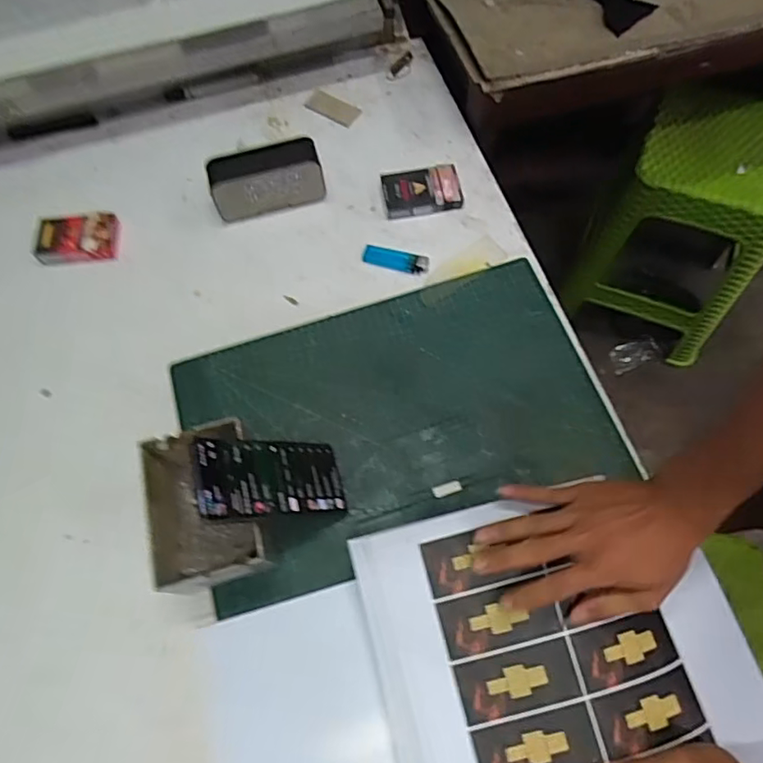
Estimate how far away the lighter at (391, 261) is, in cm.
68.7
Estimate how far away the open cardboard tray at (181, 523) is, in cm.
53.4
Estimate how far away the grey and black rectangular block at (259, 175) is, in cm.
71.6
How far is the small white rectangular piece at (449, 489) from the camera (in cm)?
57.2
